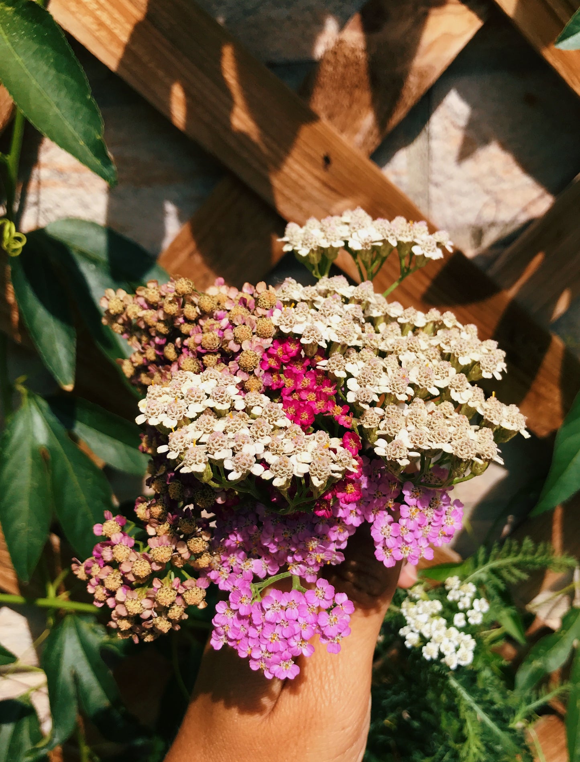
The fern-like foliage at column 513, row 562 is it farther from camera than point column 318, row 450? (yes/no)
Yes
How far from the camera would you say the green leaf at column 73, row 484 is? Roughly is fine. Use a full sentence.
Seen from the camera, the green leaf at column 73, row 484 lies at a depth of 12 inches.
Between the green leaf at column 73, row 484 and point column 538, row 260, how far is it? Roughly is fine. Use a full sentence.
As the crow flies, point column 538, row 260 to the green leaf at column 73, row 484 is 9 inches.
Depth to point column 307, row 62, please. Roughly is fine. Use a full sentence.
The distance from the camera to point column 307, row 62 is 12 inches.
